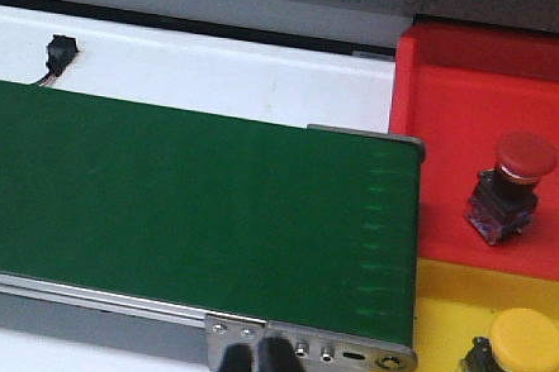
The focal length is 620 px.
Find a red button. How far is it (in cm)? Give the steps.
Pixel: (527, 156)
Opposite edges: (497, 155), (555, 155)
Size in pixels = 555 - 497 = 58 px
Real size ≈ 3.6 cm
Depth = focal length · real size / size in pixels = 620 · 3.6 / 58 = 38.5 cm
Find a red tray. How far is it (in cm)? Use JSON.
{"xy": [474, 84], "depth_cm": 54.8}
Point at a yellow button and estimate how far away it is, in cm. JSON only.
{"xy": [527, 342], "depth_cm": 31.8}
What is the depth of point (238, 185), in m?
0.387
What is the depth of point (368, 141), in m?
0.410
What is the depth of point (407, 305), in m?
0.338
